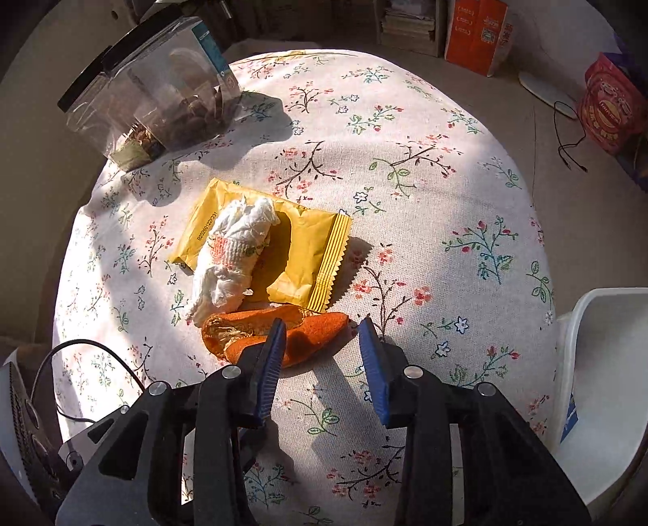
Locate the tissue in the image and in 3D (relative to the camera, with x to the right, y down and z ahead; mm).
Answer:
[230,251], at (-53, -7, 135)

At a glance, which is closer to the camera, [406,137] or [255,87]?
[406,137]

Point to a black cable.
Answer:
(84, 341)

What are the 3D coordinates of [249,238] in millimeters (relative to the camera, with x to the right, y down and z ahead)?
(-42, -15, 135)

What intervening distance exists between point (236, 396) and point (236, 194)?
138 millimetres

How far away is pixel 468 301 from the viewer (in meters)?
0.129

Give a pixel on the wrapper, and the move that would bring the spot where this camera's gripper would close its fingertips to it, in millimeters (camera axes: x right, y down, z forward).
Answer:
(307, 242), offset (-10, -49, 15)

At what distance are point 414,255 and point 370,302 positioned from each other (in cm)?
3.9

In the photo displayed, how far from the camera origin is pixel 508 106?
0.480 metres

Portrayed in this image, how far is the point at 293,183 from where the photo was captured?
0.586 feet

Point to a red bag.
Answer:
(611, 109)

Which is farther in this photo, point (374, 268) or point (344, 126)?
point (344, 126)

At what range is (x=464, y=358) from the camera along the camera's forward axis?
0.393 feet

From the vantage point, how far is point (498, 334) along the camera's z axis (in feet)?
0.388

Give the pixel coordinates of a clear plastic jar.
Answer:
(161,84)

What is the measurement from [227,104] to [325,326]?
0.813 feet

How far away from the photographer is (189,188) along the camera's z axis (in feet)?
0.663

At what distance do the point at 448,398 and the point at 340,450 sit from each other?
0.089 m

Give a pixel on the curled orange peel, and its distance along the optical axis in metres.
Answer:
(312,331), 0.129 metres

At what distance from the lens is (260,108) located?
8.65 inches

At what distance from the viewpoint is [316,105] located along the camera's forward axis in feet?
0.668

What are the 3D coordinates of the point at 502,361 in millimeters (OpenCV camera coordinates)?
(107, 58, 113)

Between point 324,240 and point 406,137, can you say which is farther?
point 406,137
